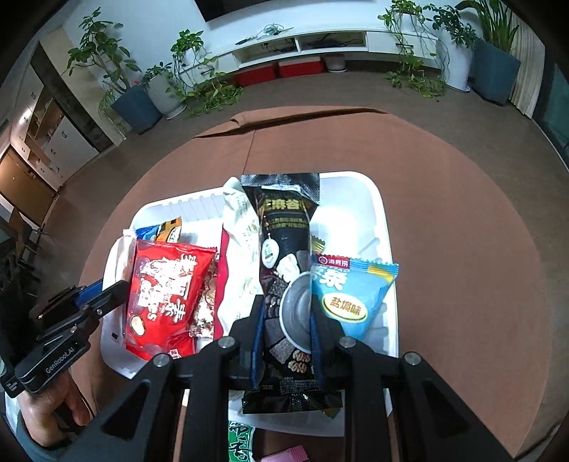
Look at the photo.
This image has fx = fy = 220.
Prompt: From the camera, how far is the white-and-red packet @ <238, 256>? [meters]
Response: approximately 0.134 meters

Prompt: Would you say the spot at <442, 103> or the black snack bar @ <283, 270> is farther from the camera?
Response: the spot at <442, 103>

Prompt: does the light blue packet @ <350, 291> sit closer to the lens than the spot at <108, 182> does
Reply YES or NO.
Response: YES

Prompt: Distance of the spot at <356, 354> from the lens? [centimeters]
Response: approximately 6.9 centimeters

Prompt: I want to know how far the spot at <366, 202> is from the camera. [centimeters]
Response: approximately 16.1 centimeters

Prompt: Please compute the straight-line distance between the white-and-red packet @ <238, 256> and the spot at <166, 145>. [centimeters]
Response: approximately 185.4 centimeters

